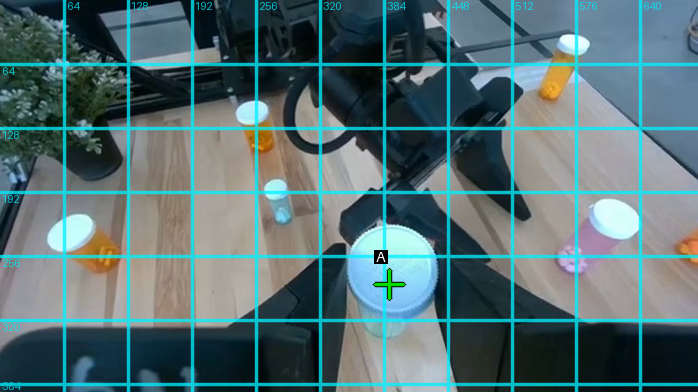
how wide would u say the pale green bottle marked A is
2.4 cm

